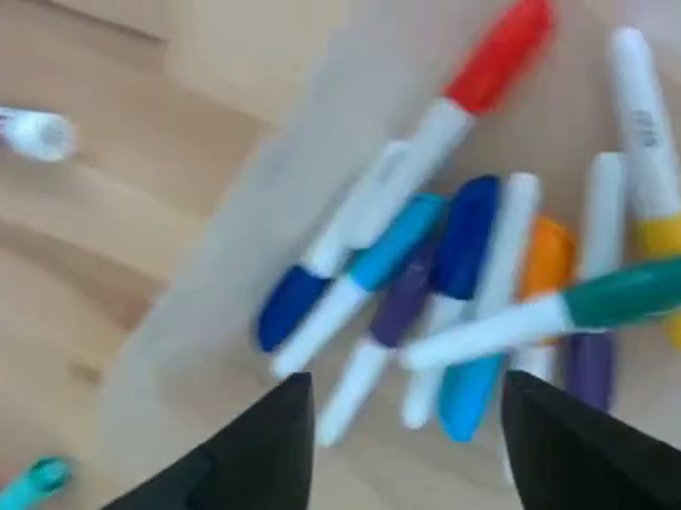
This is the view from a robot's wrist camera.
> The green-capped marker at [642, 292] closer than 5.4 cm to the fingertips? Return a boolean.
false
